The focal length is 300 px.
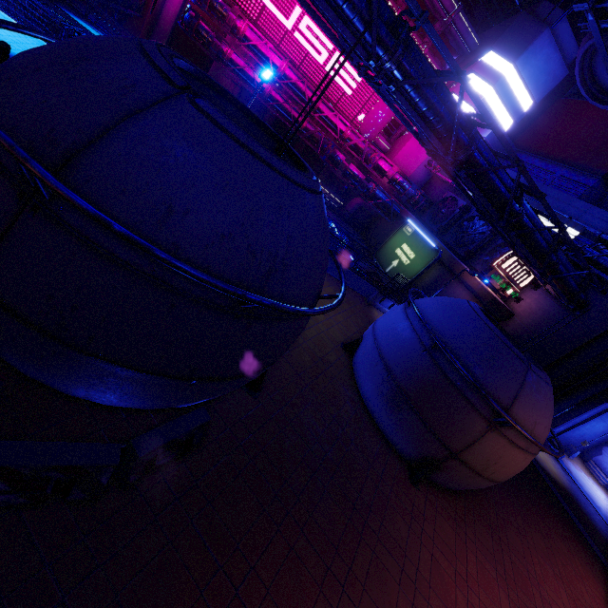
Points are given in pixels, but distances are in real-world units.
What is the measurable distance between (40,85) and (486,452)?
515 inches

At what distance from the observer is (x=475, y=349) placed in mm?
10000

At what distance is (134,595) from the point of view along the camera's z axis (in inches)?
168

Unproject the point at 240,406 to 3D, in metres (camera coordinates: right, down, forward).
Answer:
(-1.61, 2.60, 7.73)

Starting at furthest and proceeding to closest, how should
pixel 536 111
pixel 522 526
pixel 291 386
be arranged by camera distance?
pixel 536 111 > pixel 522 526 > pixel 291 386

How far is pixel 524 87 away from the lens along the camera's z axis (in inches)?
1374

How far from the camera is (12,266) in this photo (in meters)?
3.83

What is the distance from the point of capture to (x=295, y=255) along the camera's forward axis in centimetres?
534

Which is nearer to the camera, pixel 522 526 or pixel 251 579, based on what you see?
pixel 251 579

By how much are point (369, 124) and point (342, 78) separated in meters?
6.10

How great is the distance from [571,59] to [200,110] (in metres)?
49.5

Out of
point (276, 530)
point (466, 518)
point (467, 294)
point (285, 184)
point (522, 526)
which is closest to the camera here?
point (285, 184)

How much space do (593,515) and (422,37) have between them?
48.3 m

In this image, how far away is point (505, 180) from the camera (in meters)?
15.1

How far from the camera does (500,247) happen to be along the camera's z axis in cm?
2681

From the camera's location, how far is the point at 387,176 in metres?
34.6

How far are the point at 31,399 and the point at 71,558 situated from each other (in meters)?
2.47

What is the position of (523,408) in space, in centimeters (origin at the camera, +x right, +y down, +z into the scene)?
(690, 329, 954)

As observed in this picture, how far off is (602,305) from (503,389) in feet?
56.3

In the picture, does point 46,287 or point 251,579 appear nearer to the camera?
point 46,287

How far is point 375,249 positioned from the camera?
36969mm

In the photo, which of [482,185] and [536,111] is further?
[536,111]

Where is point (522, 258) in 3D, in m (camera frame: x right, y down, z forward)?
(14.05, -2.91, 19.59)
